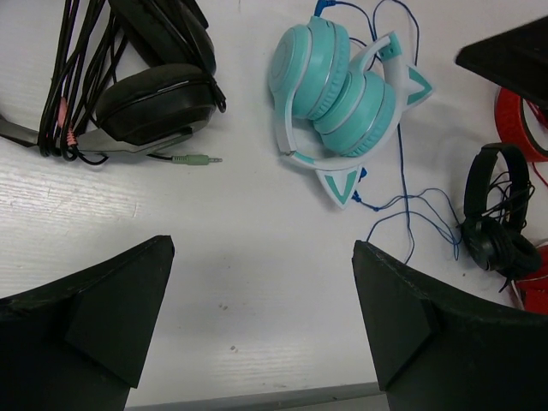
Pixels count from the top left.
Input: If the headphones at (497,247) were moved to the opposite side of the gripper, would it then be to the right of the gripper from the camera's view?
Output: no
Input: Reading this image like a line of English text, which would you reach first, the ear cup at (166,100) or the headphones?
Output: the ear cup
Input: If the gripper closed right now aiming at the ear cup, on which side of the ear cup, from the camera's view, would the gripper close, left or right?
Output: right
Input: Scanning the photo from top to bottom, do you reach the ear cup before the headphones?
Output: yes
